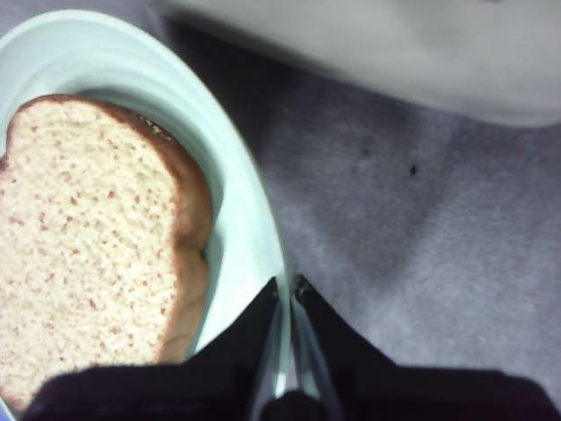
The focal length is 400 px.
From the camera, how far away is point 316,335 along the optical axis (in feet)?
0.301

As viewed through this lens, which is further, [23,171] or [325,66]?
[325,66]

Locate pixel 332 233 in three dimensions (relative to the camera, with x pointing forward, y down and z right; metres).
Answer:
(0.203, 0.012, 0.027)

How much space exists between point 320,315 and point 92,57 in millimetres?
131

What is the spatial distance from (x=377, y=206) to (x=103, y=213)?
0.398 ft

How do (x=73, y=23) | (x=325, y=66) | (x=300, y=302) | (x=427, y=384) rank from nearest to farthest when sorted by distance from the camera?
(x=427, y=384) → (x=300, y=302) → (x=73, y=23) → (x=325, y=66)

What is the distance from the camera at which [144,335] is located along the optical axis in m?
0.155

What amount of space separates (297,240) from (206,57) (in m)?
0.109

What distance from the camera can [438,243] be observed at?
0.186m

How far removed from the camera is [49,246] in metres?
0.169

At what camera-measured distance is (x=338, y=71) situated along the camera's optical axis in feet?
0.636

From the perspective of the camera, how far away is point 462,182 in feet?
0.591

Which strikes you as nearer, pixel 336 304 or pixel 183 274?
pixel 183 274

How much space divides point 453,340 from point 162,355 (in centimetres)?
13.1

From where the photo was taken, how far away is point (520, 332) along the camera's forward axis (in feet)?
0.585

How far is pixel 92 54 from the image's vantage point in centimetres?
15.5

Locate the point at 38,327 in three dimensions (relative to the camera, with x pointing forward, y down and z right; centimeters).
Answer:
(17.7, 5.1, -10.5)

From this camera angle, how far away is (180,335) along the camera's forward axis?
0.523 feet

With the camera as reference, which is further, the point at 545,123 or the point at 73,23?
the point at 545,123

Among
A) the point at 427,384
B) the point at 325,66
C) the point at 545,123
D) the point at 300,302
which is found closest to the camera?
the point at 427,384

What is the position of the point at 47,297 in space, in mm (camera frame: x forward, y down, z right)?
(173, 37, -99)

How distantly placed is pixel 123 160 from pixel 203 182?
0.100 feet

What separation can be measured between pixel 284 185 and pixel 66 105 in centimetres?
10.3
